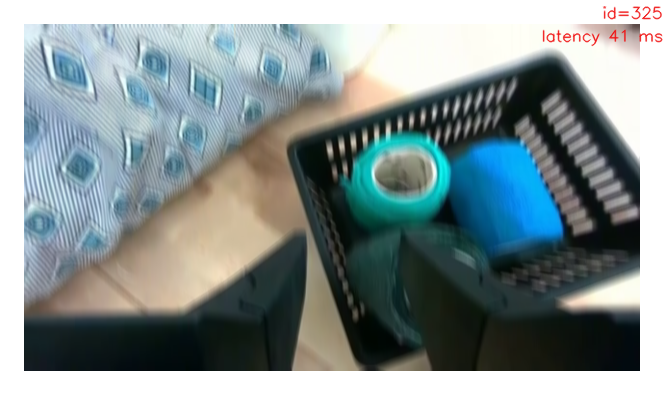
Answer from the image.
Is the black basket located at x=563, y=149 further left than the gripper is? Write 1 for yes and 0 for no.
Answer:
0
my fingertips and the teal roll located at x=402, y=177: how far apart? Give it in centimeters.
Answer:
Roughly 7.3 cm
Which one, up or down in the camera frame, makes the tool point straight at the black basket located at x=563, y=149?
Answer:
Up
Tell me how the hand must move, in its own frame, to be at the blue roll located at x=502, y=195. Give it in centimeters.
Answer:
Right 7.6 cm; up 0.1 cm; forward 5.2 cm
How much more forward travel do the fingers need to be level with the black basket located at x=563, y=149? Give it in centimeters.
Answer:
Roughly 7.9 cm
